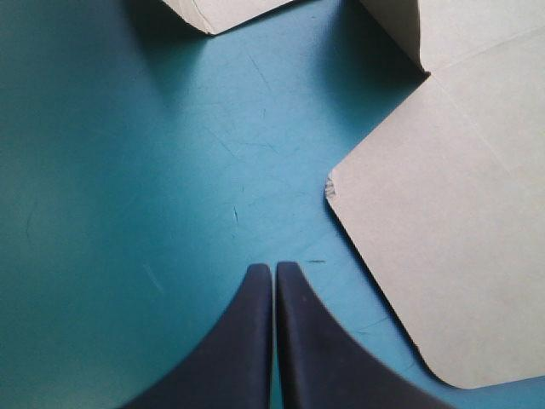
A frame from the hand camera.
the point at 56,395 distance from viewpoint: 20.3 centimetres.
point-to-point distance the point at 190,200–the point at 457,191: 15.1 centimetres.
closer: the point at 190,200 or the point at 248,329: The point at 248,329.
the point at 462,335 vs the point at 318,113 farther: The point at 318,113.
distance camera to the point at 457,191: 23.7 centimetres.
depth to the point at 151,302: 21.8 centimetres.
